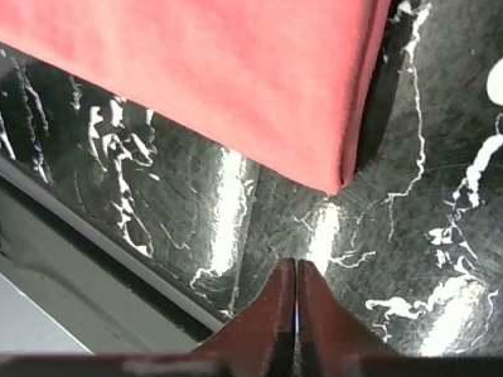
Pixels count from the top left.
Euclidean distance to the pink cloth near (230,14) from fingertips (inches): 3
